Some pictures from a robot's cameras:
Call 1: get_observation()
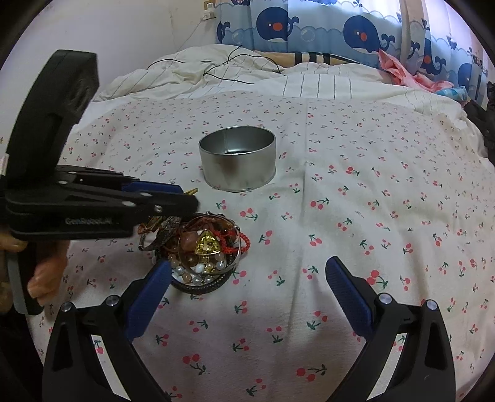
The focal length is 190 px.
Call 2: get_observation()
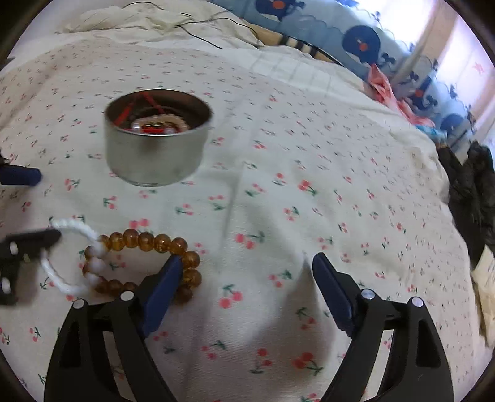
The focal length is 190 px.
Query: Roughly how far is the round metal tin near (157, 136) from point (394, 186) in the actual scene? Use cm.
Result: Straight line: 34.5 centimeters.
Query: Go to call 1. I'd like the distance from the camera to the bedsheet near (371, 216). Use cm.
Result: 17.4 centimeters.
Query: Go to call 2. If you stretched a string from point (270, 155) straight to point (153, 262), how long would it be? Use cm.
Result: Around 14.6 centimeters.
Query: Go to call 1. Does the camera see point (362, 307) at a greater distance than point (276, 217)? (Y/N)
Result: N
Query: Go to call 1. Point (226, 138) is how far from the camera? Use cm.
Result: Close to 27.3 centimeters.
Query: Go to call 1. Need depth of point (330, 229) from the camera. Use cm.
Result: It's about 16.4 centimeters away.
